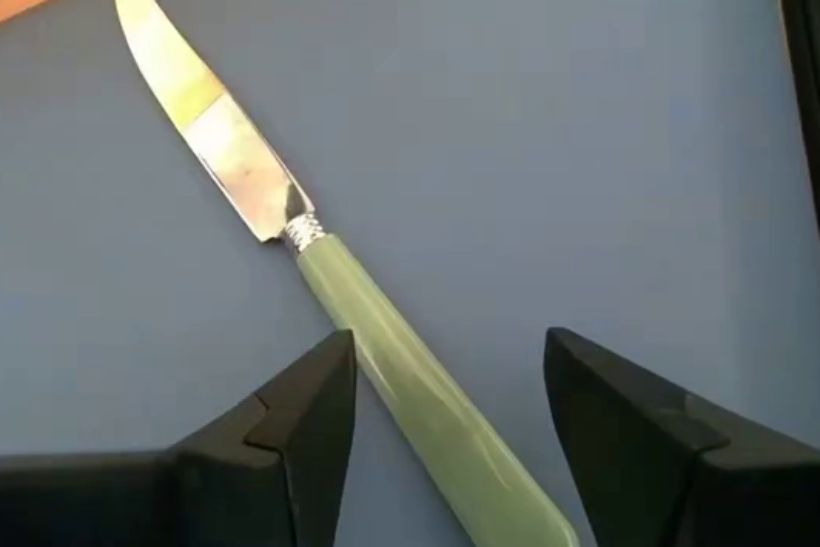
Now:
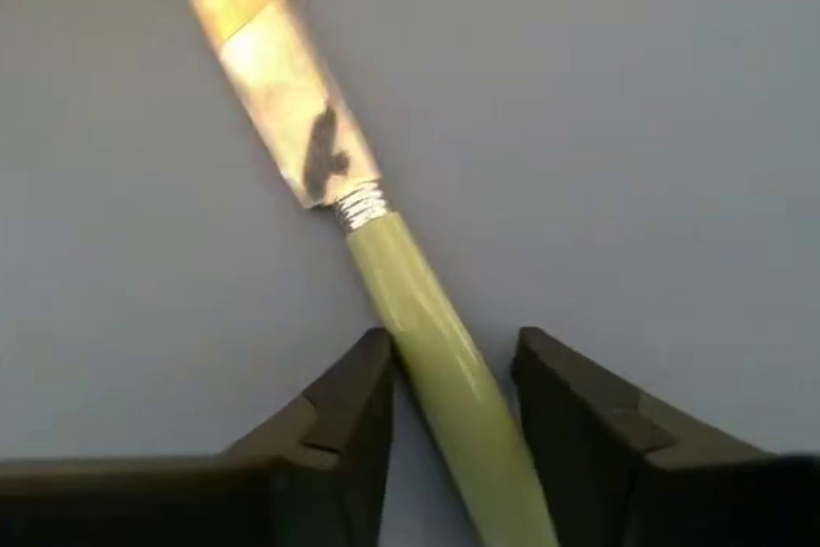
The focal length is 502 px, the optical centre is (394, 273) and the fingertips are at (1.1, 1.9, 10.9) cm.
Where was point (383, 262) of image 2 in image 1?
[328, 274]
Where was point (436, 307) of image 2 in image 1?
[382, 310]
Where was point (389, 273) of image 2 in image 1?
[335, 283]
